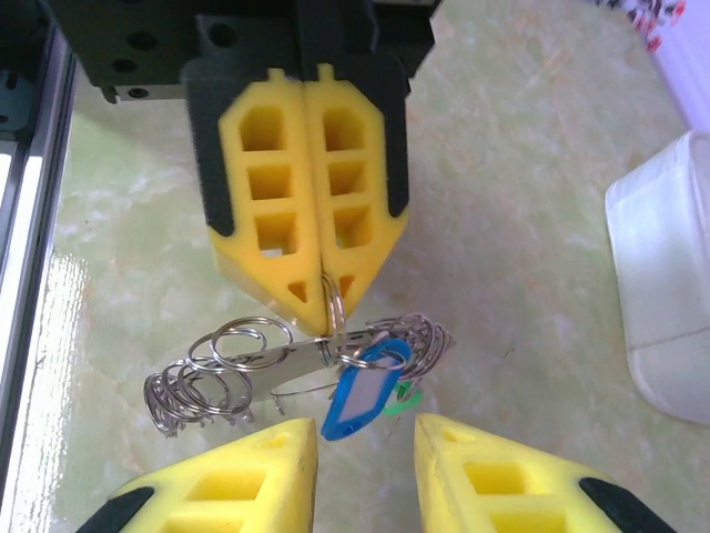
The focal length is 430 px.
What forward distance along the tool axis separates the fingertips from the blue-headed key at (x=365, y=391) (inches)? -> Roughly 1.0 in.
